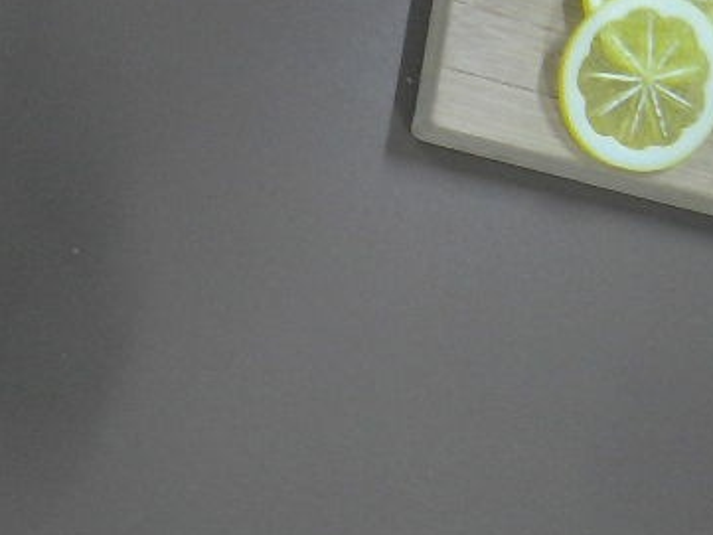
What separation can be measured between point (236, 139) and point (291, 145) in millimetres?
18

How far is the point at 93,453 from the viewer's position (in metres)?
0.27

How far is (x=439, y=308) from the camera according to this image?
0.31 m

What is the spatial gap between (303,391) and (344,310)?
0.098ft

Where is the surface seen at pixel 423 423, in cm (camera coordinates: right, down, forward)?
(2.2, 5.2, 30.5)

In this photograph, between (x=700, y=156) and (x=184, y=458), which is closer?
(x=184, y=458)

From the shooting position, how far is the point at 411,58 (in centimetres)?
31.8

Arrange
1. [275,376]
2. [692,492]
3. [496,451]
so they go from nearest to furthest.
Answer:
[275,376] → [496,451] → [692,492]

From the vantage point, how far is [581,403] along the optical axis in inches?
12.75

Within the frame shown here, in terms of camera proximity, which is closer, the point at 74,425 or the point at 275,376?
the point at 74,425

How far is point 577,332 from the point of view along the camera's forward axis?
326mm

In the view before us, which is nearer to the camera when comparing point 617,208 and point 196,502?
point 196,502

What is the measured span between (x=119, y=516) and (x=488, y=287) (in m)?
0.14

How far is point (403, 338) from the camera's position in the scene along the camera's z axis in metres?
0.31

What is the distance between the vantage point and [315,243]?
300 mm

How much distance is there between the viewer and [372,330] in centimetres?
30.3

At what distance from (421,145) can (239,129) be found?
0.06 meters

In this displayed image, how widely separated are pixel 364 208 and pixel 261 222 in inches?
1.38

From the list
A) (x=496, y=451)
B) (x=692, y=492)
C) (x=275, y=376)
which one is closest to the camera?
(x=275, y=376)

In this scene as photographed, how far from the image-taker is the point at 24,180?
27.5 centimetres

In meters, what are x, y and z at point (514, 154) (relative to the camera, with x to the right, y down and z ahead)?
(0.052, -0.037, 0.312)

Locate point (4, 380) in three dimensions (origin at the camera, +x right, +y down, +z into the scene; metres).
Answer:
(-0.104, 0.033, 0.266)

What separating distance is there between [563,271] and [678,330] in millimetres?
51
